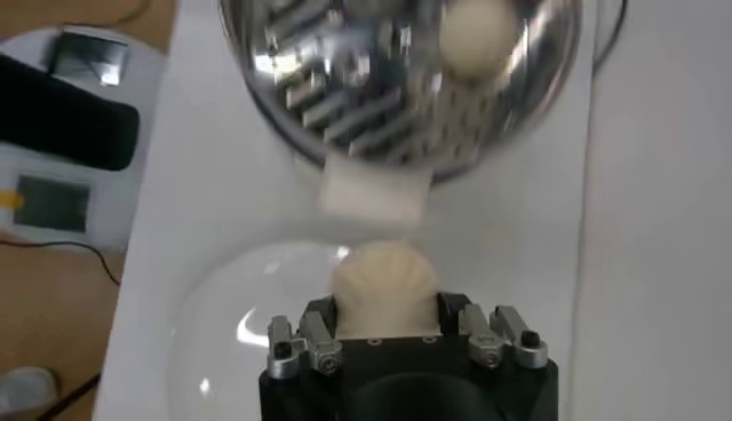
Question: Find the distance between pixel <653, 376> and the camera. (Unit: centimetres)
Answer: 44.7 cm or so.

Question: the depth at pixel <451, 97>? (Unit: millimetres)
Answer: Close to 369 mm.

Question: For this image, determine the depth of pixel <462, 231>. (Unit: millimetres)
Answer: About 518 mm from the camera.

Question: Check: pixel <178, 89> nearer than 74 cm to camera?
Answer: yep

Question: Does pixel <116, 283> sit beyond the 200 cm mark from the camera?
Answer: nope

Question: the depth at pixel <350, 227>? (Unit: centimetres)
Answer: Close to 49.5 cm.

